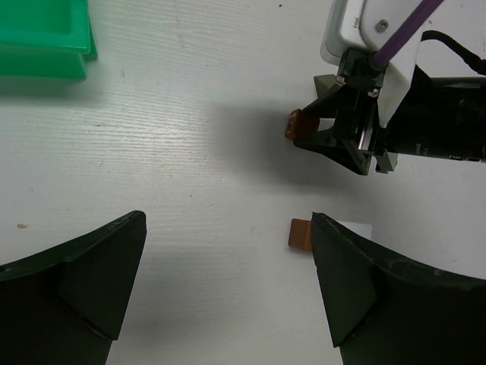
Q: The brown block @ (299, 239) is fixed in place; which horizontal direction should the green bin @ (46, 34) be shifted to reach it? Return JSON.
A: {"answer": "right"}
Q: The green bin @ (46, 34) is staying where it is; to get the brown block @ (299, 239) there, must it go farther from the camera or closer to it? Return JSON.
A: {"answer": "closer"}
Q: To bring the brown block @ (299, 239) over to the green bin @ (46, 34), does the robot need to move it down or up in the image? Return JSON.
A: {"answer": "up"}
